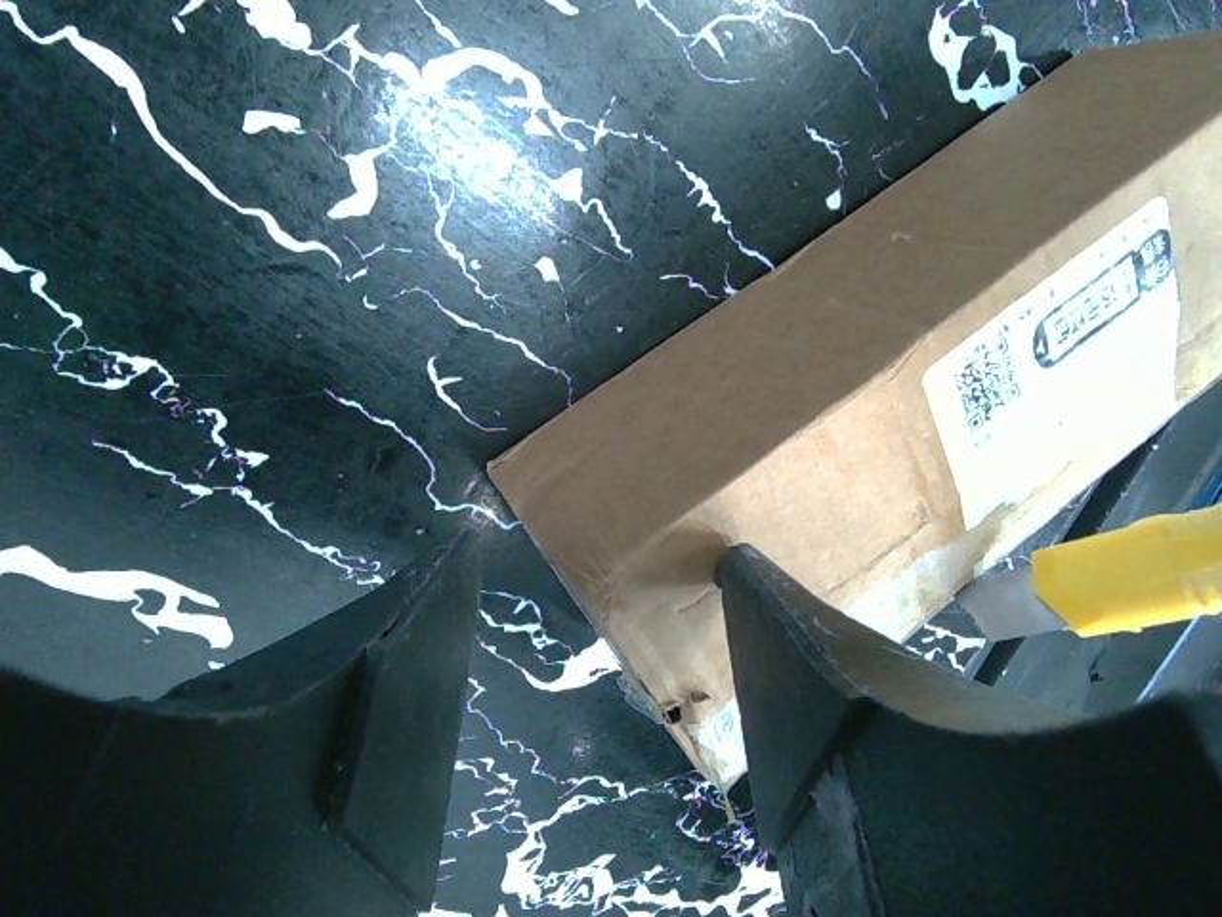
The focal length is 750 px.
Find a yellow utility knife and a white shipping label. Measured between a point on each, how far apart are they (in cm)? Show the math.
Yellow utility knife: pixel (1148, 574), depth ≈ 15.8 cm
White shipping label: pixel (1066, 377), depth ≈ 16.9 cm
Offset in the image plane ≈ 4.5 cm
Depth offset = 16.9 − 15.8 = 1.1 cm
Total distance = √(offset in the image plane² + depth offset²) = √(4.5² + 1.1²) = 4.6 cm
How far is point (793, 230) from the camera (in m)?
0.215
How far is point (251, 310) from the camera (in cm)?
16.4
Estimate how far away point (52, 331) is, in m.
0.150
